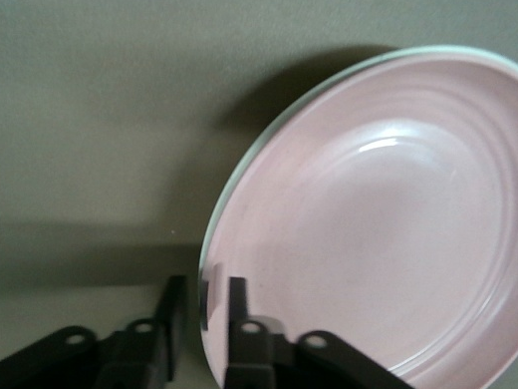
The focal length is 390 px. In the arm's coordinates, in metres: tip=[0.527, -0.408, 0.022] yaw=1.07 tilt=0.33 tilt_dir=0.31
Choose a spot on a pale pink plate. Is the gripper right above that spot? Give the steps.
Pale pink plate: at (380, 220)
Going straight down, the gripper lands at: (207, 314)
Gap right in the image ≈ 0.086 m
Gap up in the image ≈ 0.028 m
Image right, in the arm's axes = (cos(yaw), sin(yaw)) = (cos(1.07), sin(1.07)) = (0.480, 0.877)
Image up, in the arm's axes = (-sin(yaw), cos(yaw)) = (-0.877, 0.480)
Move = gap right * image right + gap up * image up = 0.086 * (0.480, 0.877) + 0.028 * (-0.877, 0.480) = (0.017, 0.089) m
Goal = tip + move = (0.527, -0.408) + (0.017, 0.089) = (0.544, -0.319) m
Length of the move = sqrt(0.017^2 + 0.089^2) = 0.091 m
Lined up (within 0.02 m)? 0.091 >= 0.02, so no
